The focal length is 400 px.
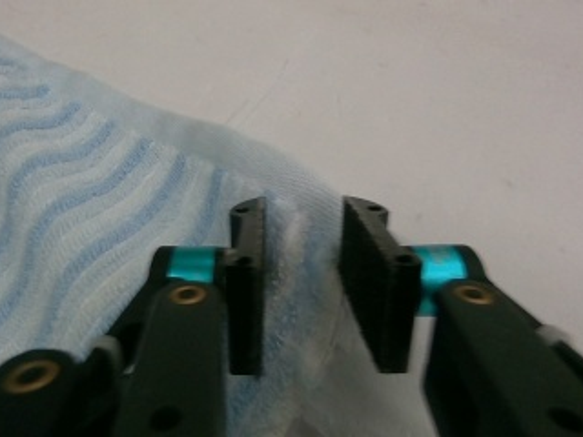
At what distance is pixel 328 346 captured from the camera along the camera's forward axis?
8.5 cm

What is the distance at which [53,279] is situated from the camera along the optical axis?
94 mm

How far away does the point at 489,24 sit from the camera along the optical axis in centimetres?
16.0

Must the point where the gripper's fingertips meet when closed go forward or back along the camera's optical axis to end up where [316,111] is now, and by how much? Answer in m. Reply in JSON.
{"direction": "forward", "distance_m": 0.027}

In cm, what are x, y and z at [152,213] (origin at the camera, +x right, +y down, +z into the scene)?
(-3.7, -0.1, 10.3)

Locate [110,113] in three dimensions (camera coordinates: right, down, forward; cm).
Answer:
(-6.3, -3.6, 13.3)

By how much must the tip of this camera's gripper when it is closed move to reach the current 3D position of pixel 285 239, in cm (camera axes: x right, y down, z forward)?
(-0.2, -0.1, -1.7)

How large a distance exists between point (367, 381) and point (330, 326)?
0.52 inches

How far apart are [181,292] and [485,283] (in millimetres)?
55

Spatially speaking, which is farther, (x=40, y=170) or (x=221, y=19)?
(x=221, y=19)

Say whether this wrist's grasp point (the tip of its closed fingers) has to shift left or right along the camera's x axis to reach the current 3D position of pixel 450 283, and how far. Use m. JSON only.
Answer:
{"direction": "right", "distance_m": 0.027}

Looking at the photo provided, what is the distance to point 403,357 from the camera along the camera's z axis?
0.246ft

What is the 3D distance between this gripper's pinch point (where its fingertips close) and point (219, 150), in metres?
0.034

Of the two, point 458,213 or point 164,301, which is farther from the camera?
point 458,213

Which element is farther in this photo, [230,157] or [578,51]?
[578,51]

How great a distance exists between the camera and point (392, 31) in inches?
6.30

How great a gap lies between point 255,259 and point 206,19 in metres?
0.140

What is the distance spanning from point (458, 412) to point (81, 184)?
106mm

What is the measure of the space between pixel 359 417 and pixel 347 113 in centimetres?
9.5

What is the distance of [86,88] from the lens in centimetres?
14.5

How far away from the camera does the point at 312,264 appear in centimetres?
9.4

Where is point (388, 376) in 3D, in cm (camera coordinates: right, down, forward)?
(2.1, 3.4, 8.7)

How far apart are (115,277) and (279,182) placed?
1.85 inches

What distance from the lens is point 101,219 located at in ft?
0.334

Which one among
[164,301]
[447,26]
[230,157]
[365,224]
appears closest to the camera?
[164,301]

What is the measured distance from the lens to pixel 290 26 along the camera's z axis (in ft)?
0.538

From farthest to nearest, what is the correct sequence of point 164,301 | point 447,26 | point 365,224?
1. point 447,26
2. point 365,224
3. point 164,301
